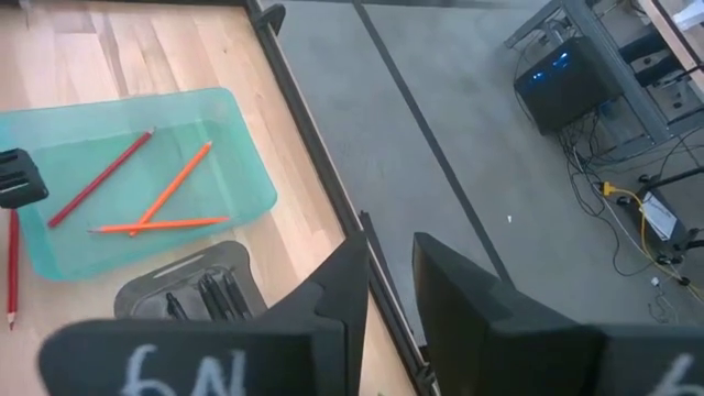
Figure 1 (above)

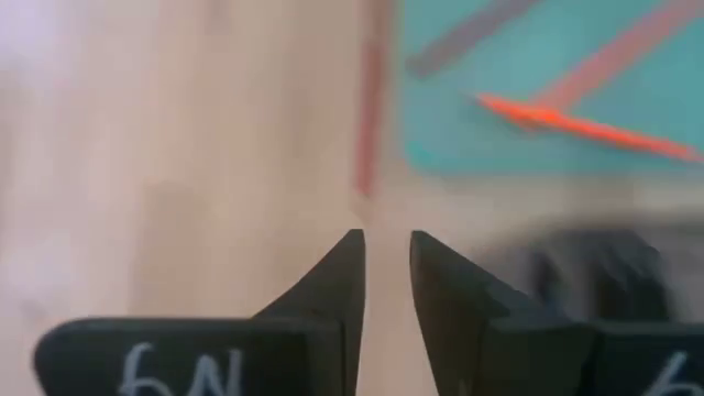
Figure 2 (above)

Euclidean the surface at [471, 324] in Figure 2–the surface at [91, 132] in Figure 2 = 1 foot
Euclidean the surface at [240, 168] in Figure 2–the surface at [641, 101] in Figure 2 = 1 foot
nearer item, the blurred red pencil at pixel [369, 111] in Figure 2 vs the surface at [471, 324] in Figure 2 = the surface at [471, 324] in Figure 2
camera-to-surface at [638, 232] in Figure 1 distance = 9 feet
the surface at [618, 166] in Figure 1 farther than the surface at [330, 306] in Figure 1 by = 10 feet
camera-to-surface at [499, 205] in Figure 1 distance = 7 feet
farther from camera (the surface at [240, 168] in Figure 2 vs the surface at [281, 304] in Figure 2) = the surface at [240, 168] in Figure 2
